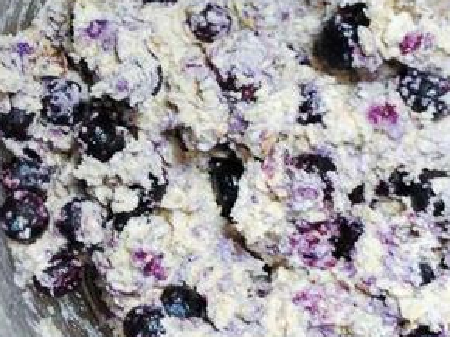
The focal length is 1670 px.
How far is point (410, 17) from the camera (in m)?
0.39
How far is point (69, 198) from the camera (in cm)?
39.5
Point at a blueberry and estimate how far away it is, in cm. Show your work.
Pixel: (342, 38)
Opposite edges: (331, 67), (356, 3)
Apparent span = √((356 − 331)² + (67 − 3)²) = 69 px
Physical span ≈ 1.6 cm
Distance = focal length × physical span ÷ apparent span = 1670 × 1.6 ÷ 69 = 38.7 cm
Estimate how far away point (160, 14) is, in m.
0.40
